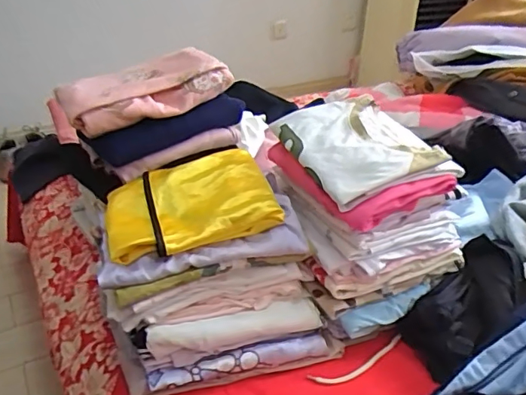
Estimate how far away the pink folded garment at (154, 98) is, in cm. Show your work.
Endpoints: (65, 116), (228, 67)
Physical span ~ 27.8 cm
Apparent span = sqrt((228 - 65)**2 + (116 - 67)**2) = 170 px
Focal length ~ 520 px
Depth = focal length * physical span / apparent span = 520 * 27.8 / 170 = 85.0 cm
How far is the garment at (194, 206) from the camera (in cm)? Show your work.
Endpoints: (104, 226), (269, 184)
Physical span ~ 23.4 cm
Apparent span = sqrt((269 - 104)**2 + (226 - 184)**2) = 170 px
Depth = focal length * physical span / apparent span = 520 * 23.4 / 170 = 71.6 cm
